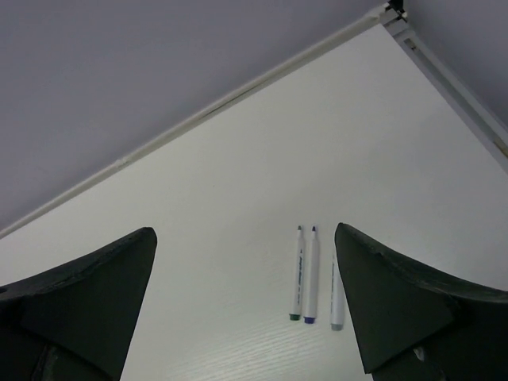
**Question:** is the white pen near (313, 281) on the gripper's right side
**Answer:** Yes

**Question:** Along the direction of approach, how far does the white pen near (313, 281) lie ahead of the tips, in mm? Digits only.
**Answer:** 71

